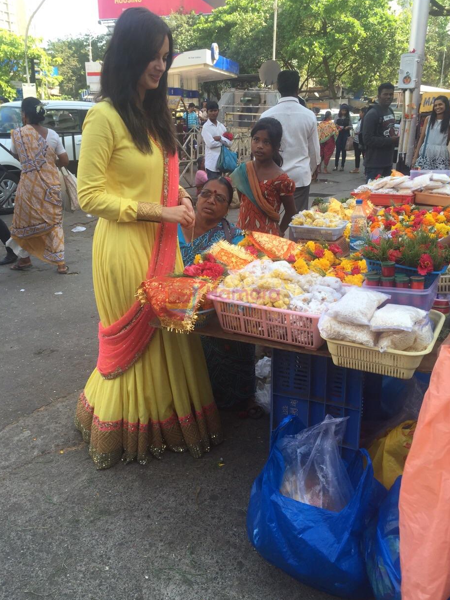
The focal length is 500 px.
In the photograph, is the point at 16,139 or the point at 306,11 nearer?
the point at 16,139

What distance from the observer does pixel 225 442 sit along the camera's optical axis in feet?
9.33

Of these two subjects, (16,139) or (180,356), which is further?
(16,139)

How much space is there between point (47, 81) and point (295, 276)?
3694 cm

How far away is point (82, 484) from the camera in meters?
2.52

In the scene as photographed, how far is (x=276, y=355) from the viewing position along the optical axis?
2.35 meters

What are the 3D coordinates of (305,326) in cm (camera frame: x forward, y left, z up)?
(195, -31, -10)

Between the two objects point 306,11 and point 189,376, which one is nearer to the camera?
point 189,376

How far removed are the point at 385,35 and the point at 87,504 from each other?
33.1m

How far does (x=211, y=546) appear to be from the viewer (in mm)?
2139

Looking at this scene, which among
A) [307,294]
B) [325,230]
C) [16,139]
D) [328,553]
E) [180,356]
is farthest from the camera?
[16,139]

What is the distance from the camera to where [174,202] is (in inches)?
99.7

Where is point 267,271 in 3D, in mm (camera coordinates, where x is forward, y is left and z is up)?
(2266, -194, 127)

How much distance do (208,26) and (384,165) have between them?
32041mm

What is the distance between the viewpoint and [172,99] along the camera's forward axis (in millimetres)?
21997

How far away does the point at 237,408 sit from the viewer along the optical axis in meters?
3.17

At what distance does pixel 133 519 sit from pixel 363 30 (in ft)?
104

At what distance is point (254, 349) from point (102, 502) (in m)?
1.24

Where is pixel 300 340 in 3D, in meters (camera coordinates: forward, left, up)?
(1.99, -0.30, -0.16)

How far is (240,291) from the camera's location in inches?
83.4

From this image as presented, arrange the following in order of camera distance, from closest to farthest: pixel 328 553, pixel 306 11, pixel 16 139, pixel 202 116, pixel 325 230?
pixel 328 553
pixel 325 230
pixel 16 139
pixel 202 116
pixel 306 11

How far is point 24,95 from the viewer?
19.0 metres

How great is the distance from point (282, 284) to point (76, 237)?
6.37 m
